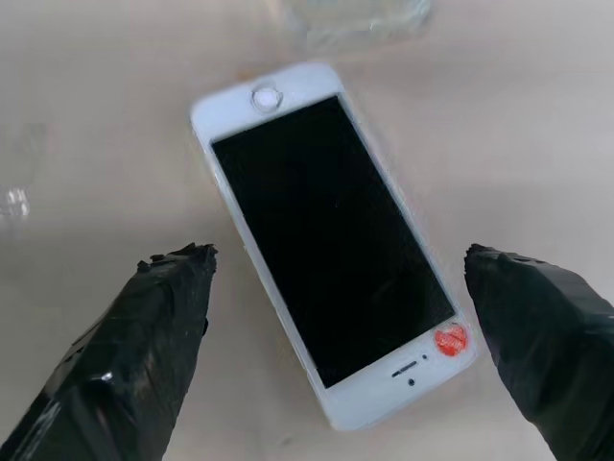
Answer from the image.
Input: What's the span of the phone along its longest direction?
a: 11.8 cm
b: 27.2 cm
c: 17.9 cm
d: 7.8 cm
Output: a: 11.8 cm
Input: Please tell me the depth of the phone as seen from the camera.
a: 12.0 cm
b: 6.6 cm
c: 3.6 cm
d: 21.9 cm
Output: a: 12.0 cm
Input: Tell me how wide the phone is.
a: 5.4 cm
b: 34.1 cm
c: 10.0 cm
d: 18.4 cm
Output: a: 5.4 cm
